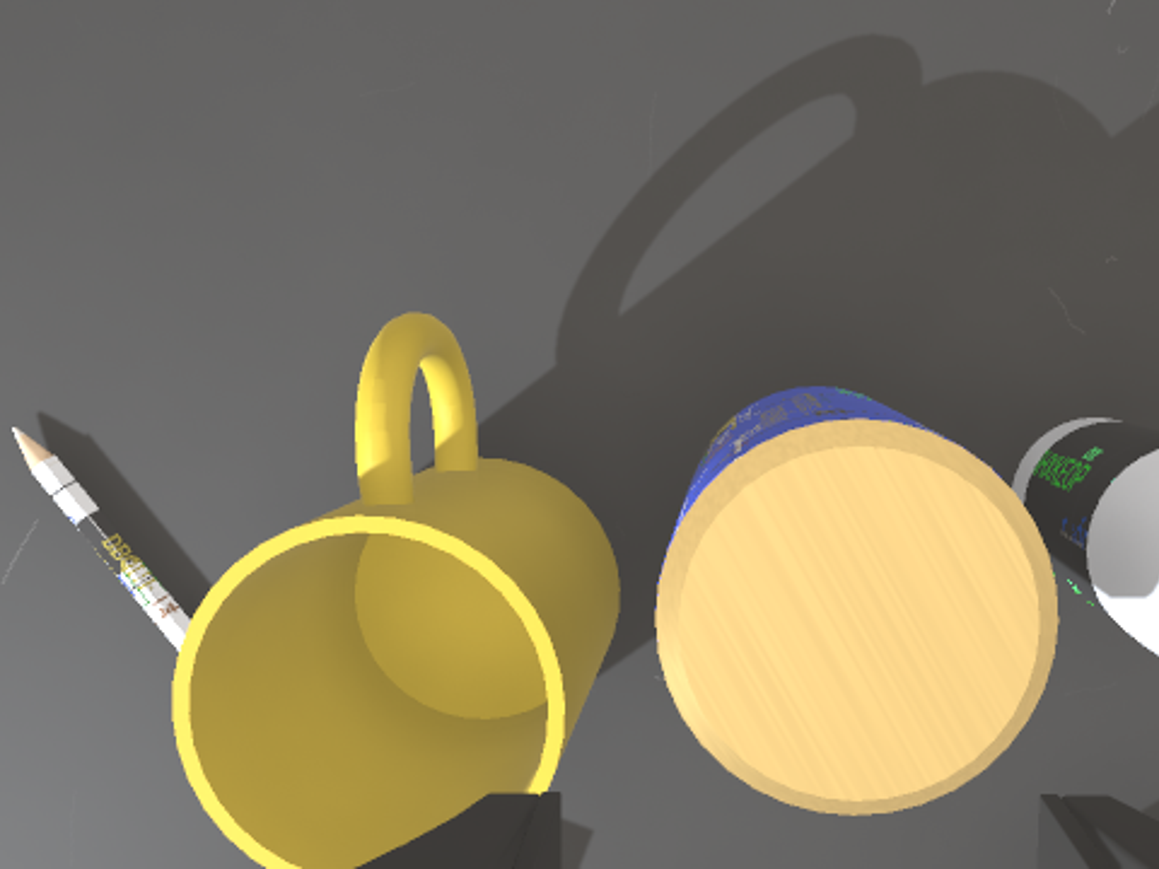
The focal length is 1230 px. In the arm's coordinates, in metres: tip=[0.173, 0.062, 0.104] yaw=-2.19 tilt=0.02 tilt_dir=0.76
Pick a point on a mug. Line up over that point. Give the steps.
Mug: pixel (397, 636)
Where the gripper would land: (785, 727)
Gap right in the picture ≈ -0.096 m
Gap up in the picture ≈ -0.017 m (measured in the arm's xy plane; from this camera angle, the point appears above the landing spot)
Picture right, in the arm's axes = (cos(yaw), sin(yaw)) = (cos(-2.19), sin(-2.19)) = (-0.580, -0.814)
Picture up, in the arm's axes = (-sin(yaw), cos(yaw)) = (0.814, -0.580)
Move = gap right × picture right + gap up × picture up = -0.096 × (-0.580, -0.814) + (-0.017) × (0.814, -0.580) = (0.042, 0.088) m
Goal = tip + move = (0.173, 0.062) + (0.042, 0.088) = (0.215, 0.150) m
Length of the move = √(0.042² + 0.088²) = 0.098 m
Already lined up (within 0.02 m)? 0.098 ≥ 0.02, so no
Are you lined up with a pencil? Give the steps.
Pencil: pixel (105, 539)
Where the gripper would land: (785, 727)
Gap right in the picture ≈ -0.169 m
Gap up in the picture ≈ 0.008 m
Picture right, in the arm's axes = (cos(yaw), sin(yaw)) = (cos(-2.19), sin(-2.19)) = (-0.580, -0.814)
Picture up, in the arm's axes = (-sin(yaw), cos(yaw)) = (0.814, -0.580)
Move = gap right × picture right + gap up × picture up = -0.169 × (-0.580, -0.814) + 0.008 × (0.814, -0.580) = (0.105, 0.133) m
Goal = tip + move = (0.173, 0.062) + (0.105, 0.133) = (0.278, 0.195) m
Length of the move = √(0.105² + 0.133²) = 0.169 m
Lined up (within 0.02 m)? 0.169 ≥ 0.02, so no
